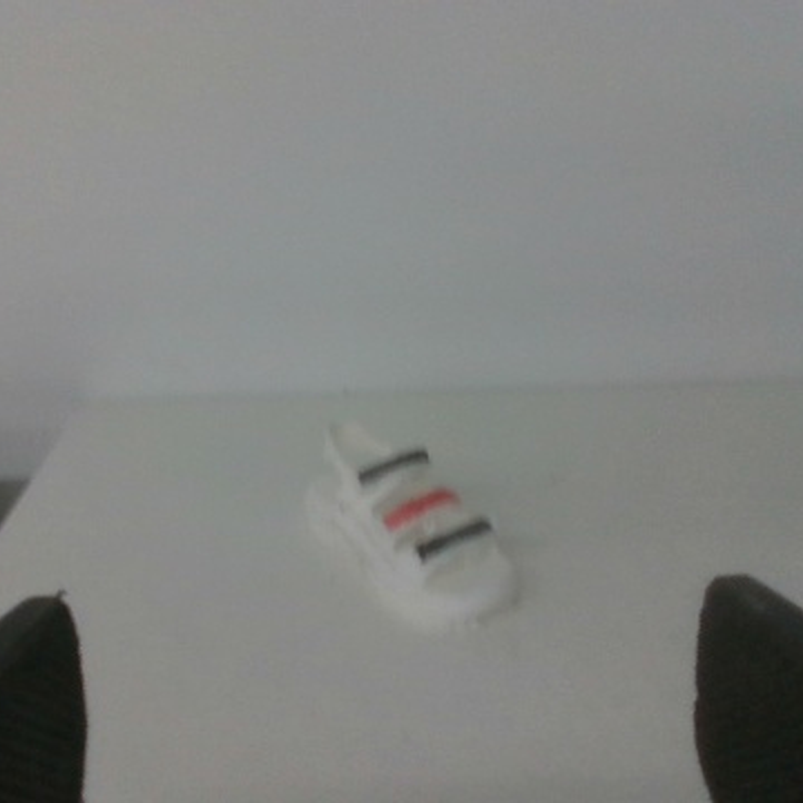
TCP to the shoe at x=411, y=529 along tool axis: 28.4 cm.
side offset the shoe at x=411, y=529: Right by 2.0 cm.
